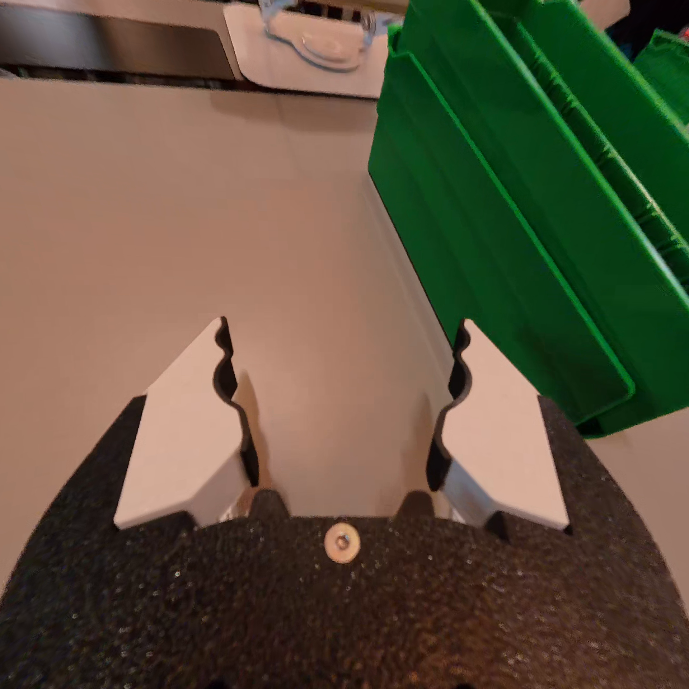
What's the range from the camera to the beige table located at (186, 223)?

It's roughly 22.1 cm from the lens.

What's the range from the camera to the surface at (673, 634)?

It's roughly 4.4 cm from the lens.

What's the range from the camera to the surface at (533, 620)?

It's roughly 4.2 cm from the lens.

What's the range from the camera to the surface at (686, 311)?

It's roughly 10.0 cm from the lens.

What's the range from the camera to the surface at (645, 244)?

It's roughly 10.7 cm from the lens.

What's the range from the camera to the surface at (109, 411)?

It's roughly 16.1 cm from the lens.

